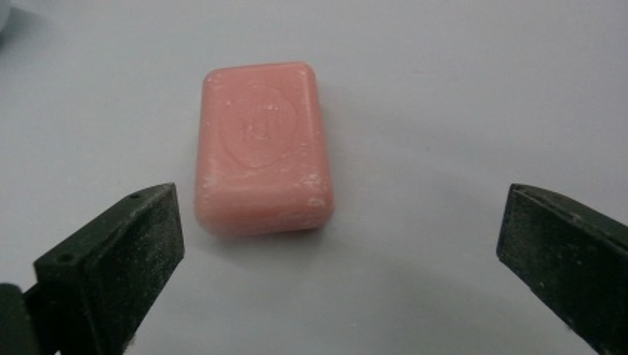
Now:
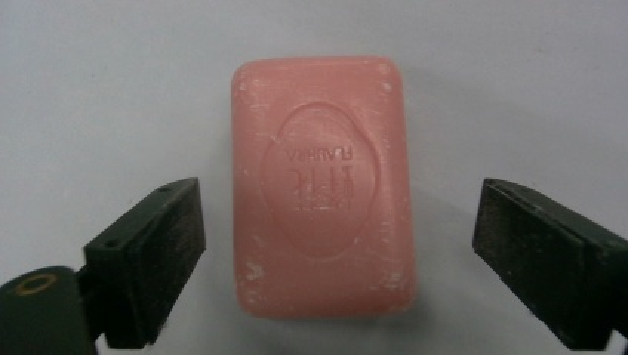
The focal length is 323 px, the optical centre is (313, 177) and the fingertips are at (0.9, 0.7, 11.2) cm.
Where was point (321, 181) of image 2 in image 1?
[259, 123]
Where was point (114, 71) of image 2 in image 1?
[123, 101]
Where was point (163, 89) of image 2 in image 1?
[157, 109]
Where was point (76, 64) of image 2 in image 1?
[95, 99]
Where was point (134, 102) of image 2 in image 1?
[134, 118]
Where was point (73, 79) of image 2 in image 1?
[91, 107]
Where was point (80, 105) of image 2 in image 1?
[93, 123]
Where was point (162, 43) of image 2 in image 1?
[159, 83]
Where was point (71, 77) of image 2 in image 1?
[90, 107]
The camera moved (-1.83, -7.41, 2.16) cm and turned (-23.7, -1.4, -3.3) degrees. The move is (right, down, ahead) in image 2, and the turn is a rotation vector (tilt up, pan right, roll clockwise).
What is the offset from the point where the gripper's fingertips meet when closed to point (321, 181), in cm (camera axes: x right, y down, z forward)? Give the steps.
Same point in image 1: (259, 123)
Lens distortion: small
With the camera's turn undone = (259, 123) rotated by (23.7, 1.4, 3.3) degrees = (266, -37)
Shift in y = -37 - 181 = -218 px
Pixels from centre = -37 - 177 = -214 px
Depth = (focal length * move down - pixels from centre * move ahead) / shift = (323 * (-7.41) - (-214) * 2.16) / (-218) = (-2393.43 - (-462.24)) / (-218) = -1931.19 / (-218) = 8.9 cm
Right of the camera = (x - centre x) * depth / focal length = (321 - 313) * 8.9 / 323 = 0.2 cm
Down from the camera = (y - centre y) * depth / focal length = (181 - 177) * 8.9 / 323 = 0.1 cm
From the fingertips = (right, down, depth) - fingertips = (0.2, 0.1, 8.9) - (0.9, 0.7, 11.2) = (-0.7, -0.6, -2.3) cm
Is that point where the fingertips would close? maybe
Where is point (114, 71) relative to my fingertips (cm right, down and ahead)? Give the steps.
Same point in image 1: (123, 101)
Lens distortion: small
With the camera's turn undone = (123, 101) rotated by (23.7, 1.4, 3.3) degrees = (102, -77)
Shift in y = -77 - 71 = -148 px
Pixels from centre = -77 - 177 = -254 px
Depth = (focal length * move down - pixels from centre * move ahead) / shift = (323 * (-7.41) - (-254) * 2.16) / (-148) = (-2393.43 - (-548.64)) / (-148) = -1844.79 / (-148) = 12.5 cm
Right of the camera = (x - centre x) * depth / focal length = (114 - 313) * 12.5 / 323 = -7.7 cm
Down from the camera = (y - centre y) * depth / focal length = (71 - 177) * 12.5 / 323 = -4.1 cm
From the fingertips = (right, down, depth) - fingertips = (-7.7, -4.1, 12.5) - (0.9, 0.7, 11.2) = (-8.6, -4.8, 1.3) cm
Is that point where the fingertips would close? no
